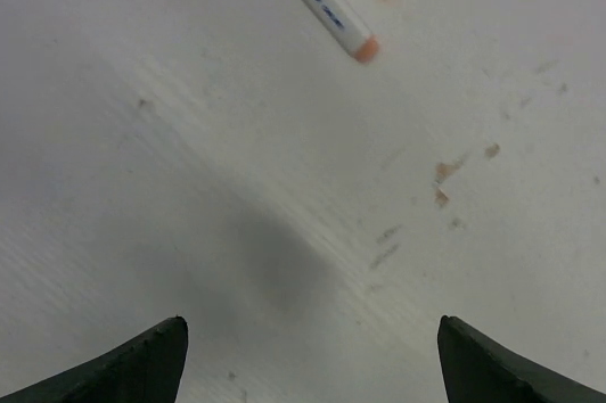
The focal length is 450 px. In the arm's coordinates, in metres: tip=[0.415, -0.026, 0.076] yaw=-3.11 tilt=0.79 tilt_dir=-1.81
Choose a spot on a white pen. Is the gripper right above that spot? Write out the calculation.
White pen: at (344, 27)
Going straight down, the gripper lands at: (288, 297)
Gap right in the image ≈ 0.026 m
Gap up in the image ≈ 0.123 m
Image right, in the arm's axes = (cos(yaw), sin(yaw)) = (cos(-3.11), sin(-3.11)) = (-1.000, -0.032)
Image up, in the arm's axes = (-sin(yaw), cos(yaw)) = (0.032, -1.000)
Move = gap right · image right + gap up · image up = 0.026 · (-1.000, -0.032) + 0.123 · (0.032, -1.000) = (-0.022, -0.124) m
Goal = tip + move = (0.415, -0.026) + (-0.022, -0.124) = (0.393, -0.150) m
Distance to move = √((-0.022)² + (-0.124)²) = 0.126 m
Lined up (within 0.02 m)? 0.126 ≥ 0.02, so no
